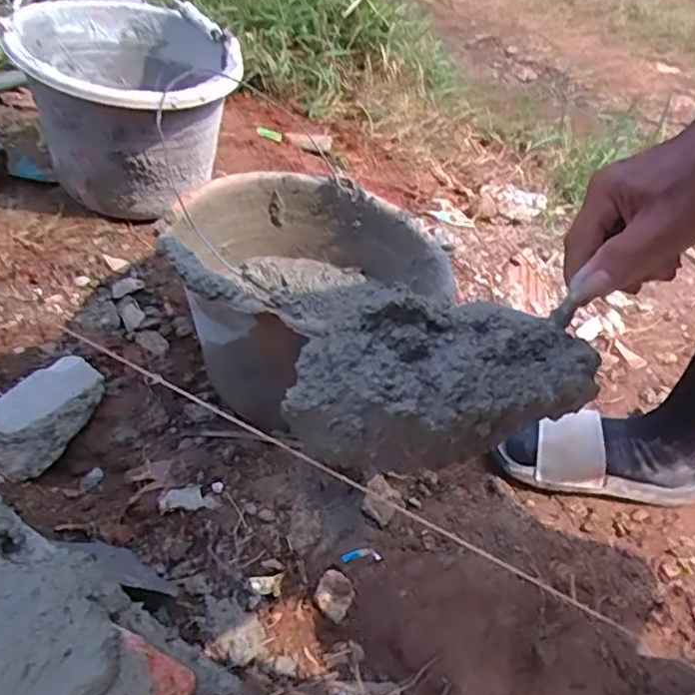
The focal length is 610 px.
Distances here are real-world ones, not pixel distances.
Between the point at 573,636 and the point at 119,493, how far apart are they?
47.2cm

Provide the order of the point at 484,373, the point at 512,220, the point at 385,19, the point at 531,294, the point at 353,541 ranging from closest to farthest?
the point at 484,373 < the point at 353,541 < the point at 531,294 < the point at 512,220 < the point at 385,19

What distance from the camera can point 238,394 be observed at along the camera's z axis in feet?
2.123

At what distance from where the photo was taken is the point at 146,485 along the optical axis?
603 millimetres

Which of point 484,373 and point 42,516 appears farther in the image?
point 42,516

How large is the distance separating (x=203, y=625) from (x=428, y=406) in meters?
0.320

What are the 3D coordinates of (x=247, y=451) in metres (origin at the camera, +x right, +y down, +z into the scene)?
(-0.105, 0.109, 0.639)

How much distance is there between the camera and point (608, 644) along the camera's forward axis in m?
0.573

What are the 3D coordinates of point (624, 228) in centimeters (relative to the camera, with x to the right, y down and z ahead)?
(17.2, -7.4, 37.2)

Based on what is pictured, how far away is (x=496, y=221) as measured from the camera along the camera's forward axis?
1.052 m

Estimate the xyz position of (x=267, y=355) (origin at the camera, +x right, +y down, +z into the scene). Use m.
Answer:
(-0.075, 0.008, 0.574)

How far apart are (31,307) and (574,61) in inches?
64.18

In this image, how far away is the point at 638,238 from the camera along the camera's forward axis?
0.351m

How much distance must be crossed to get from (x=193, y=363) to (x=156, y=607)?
0.950ft

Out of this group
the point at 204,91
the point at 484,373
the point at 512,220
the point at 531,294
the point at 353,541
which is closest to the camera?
the point at 484,373

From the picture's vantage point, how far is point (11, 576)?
371mm

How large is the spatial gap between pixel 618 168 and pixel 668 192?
34 millimetres

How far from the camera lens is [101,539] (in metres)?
0.560

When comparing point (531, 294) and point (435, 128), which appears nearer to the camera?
point (531, 294)

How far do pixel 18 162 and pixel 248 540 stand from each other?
2.008 feet

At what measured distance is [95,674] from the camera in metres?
0.336

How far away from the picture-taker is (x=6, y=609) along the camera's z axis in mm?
359

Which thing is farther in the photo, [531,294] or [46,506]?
[531,294]
